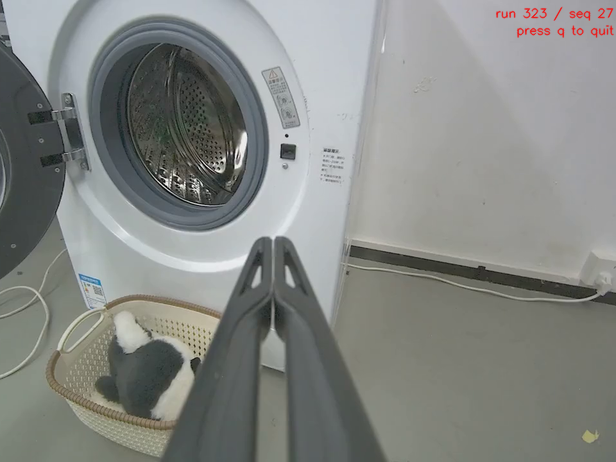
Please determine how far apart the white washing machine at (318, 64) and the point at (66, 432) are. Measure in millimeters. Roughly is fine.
My estimate is 727 millimeters.
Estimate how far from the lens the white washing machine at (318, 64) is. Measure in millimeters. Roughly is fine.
The white washing machine at (318, 64) sits about 377 millimeters away.
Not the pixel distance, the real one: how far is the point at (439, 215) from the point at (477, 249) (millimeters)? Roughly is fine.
That's roughly 155 millimeters.
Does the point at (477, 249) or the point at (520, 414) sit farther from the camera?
The point at (477, 249).
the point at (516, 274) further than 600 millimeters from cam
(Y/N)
Y.
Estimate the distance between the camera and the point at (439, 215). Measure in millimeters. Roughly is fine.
Depth: 972 millimeters.
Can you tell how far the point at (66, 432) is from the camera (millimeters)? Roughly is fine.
About 503 millimeters from the camera.
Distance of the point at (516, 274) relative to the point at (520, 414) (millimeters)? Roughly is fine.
456 millimeters
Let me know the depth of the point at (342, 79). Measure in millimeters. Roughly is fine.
About 379 millimeters from the camera.
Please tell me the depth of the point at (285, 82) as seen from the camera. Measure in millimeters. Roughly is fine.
It's about 410 millimeters away.
